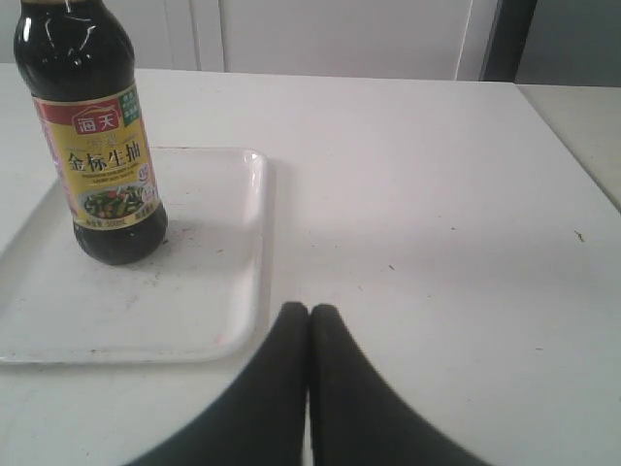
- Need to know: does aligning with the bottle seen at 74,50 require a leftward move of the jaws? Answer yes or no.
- yes
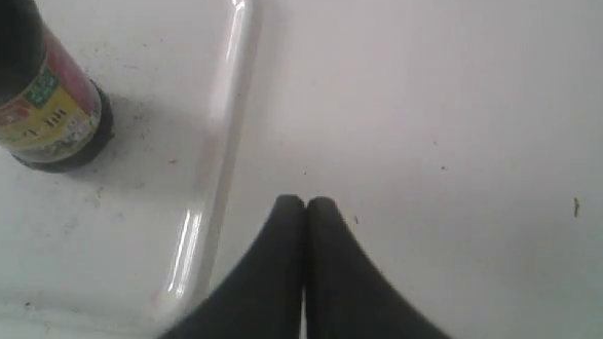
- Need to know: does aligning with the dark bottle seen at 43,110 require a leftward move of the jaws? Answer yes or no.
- yes
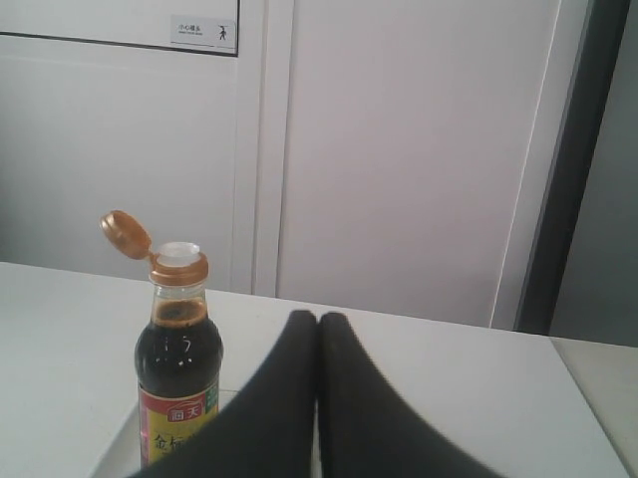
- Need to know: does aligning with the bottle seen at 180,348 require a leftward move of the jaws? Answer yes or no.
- yes
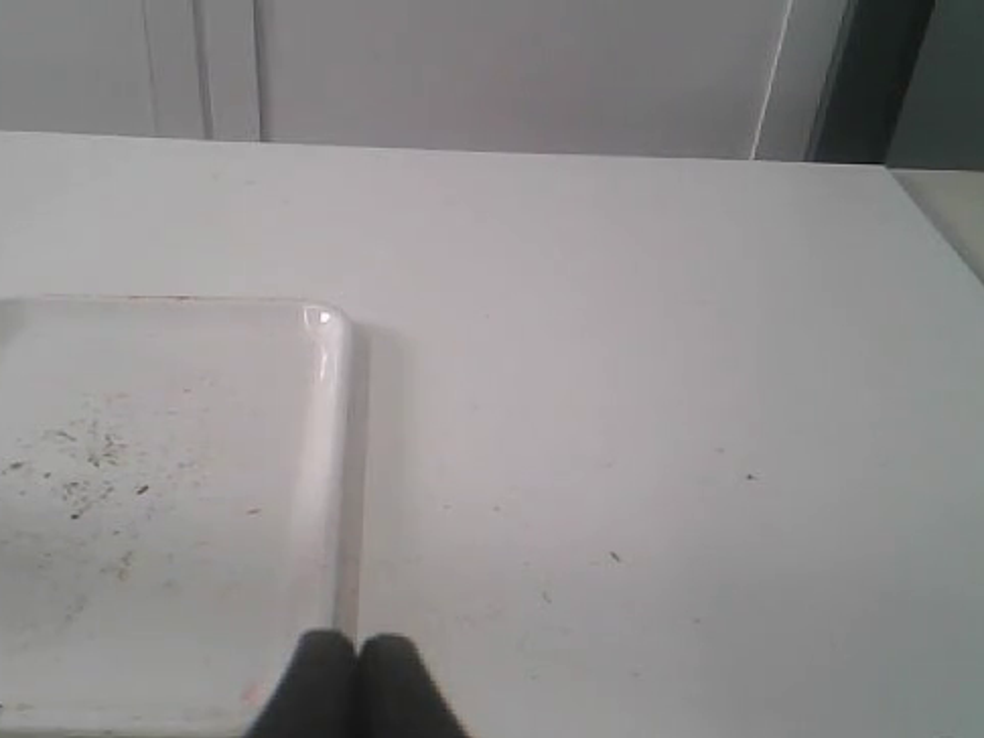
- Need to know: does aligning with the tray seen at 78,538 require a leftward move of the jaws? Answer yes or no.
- yes
